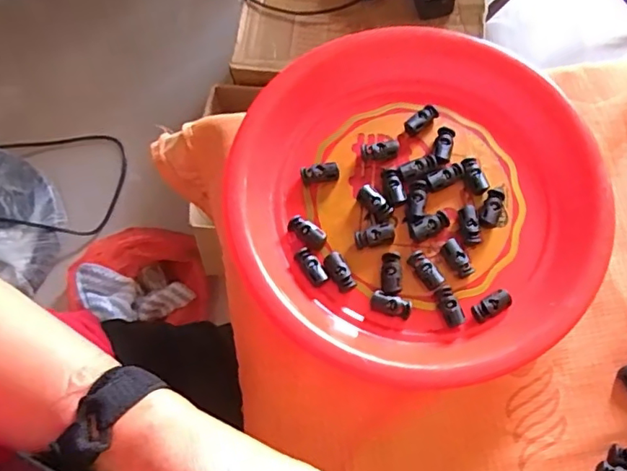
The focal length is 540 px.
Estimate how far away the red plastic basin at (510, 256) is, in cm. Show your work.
Endpoints: (223, 206), (614, 206)
True span ≈ 27.8 cm
Span in the image = 614 − 223 = 391 px
Depth = focal length × true span ÷ span in the image = 540 × 27.8 ÷ 391 = 38.4 cm
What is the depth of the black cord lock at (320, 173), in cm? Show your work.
Endpoints: (300, 176), (339, 170)
True span ≈ 2.8 cm
Span in the image = √((339 − 300)² + (176 − 170)²) = 39 px
Depth = focal length × true span ÷ span in the image = 540 × 2.8 ÷ 39 = 38.8 cm
